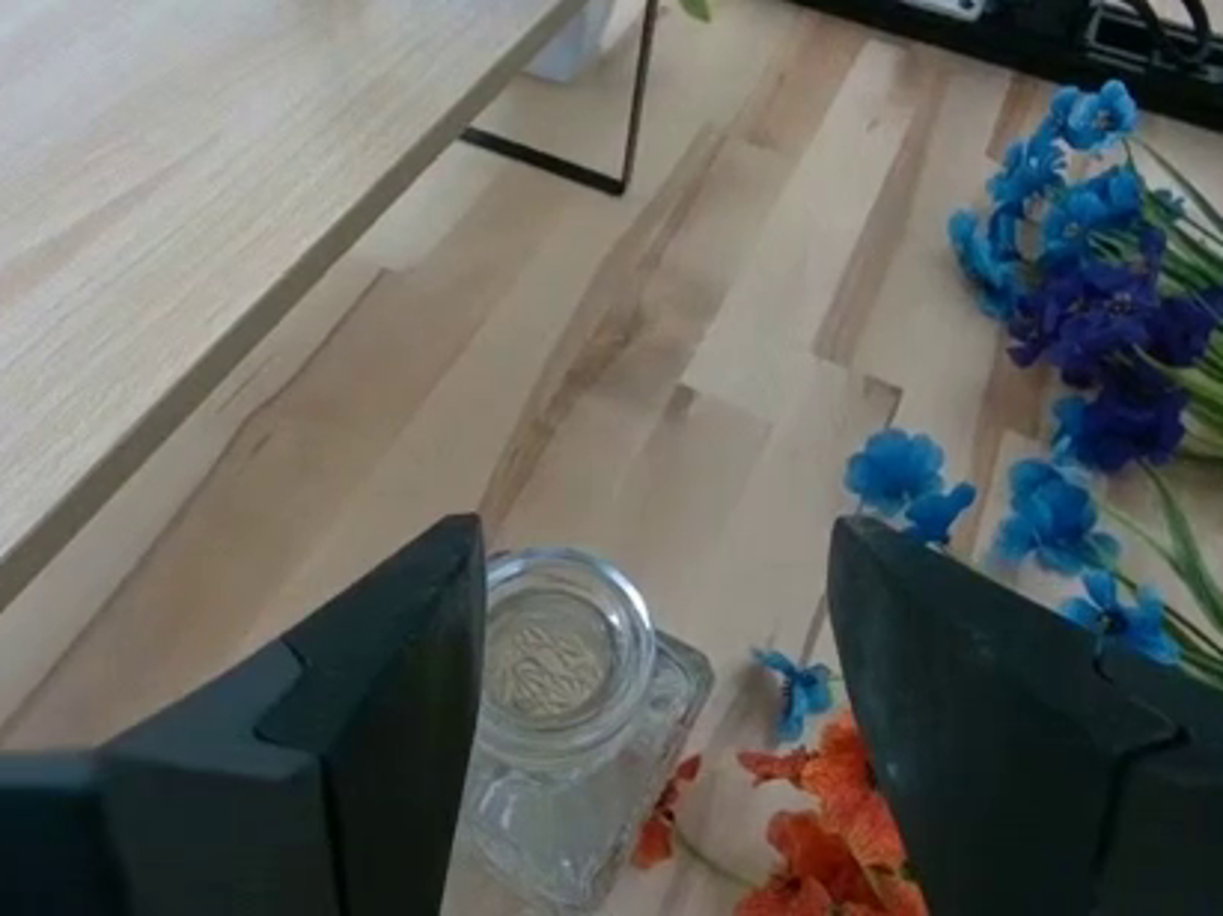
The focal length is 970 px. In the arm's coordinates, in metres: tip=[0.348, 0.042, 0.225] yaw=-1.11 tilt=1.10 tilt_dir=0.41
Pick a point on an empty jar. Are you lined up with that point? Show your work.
Empty jar: pixel (560, 721)
Spot straight below the gripper: (560, 885)
Gap right in the picture ≈ -0.003 m
Gap up in the picture ≈ 0.021 m
Picture right, in the arm's axes = (cos(yaw), sin(yaw)) = (cos(-1.11), sin(-1.11)) = (0.445, -0.896)
Picture up, in the arm's axes = (-sin(yaw), cos(yaw)) = (0.896, 0.445)
Move = gap right × picture right + gap up × picture up = -0.003 × (0.445, -0.896) + 0.021 × (0.896, 0.445) = (0.017, 0.012) m
Goal = tip + move = (0.348, 0.042) + (0.017, 0.012) = (0.365, 0.054) m
Length of the move = √(0.017² + 0.012²) = 0.021 m
Lined up (within 0.02 m)? 0.021 ≥ 0.02, so no
